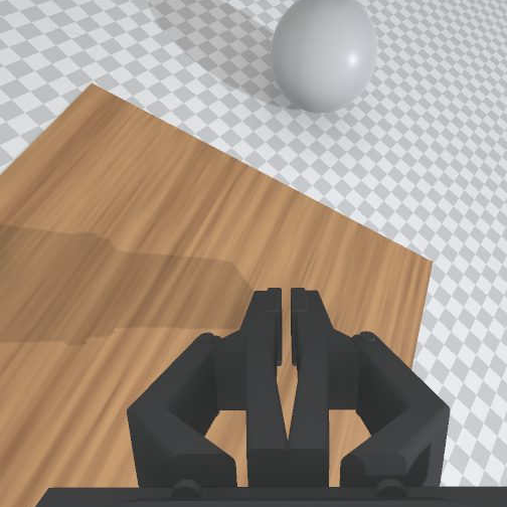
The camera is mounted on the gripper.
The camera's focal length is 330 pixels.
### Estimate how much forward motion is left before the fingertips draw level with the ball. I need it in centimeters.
4.6

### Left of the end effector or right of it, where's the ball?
right

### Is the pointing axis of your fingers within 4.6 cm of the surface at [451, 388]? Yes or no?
No.

